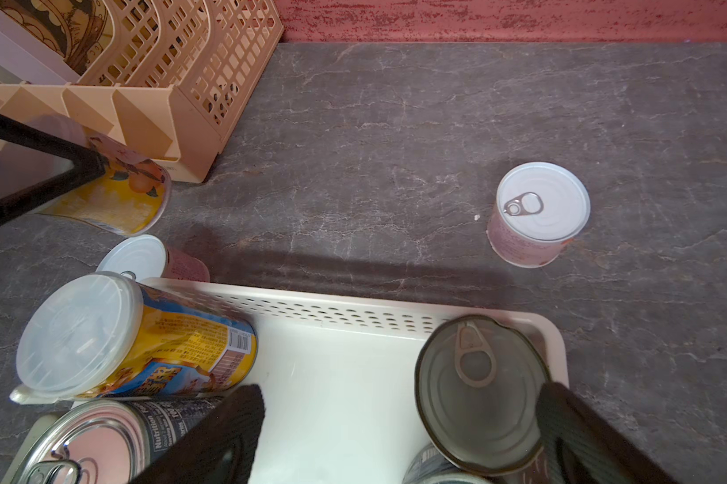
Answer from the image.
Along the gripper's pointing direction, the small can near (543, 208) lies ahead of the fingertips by 177 millimeters.
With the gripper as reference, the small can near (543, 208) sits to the right.
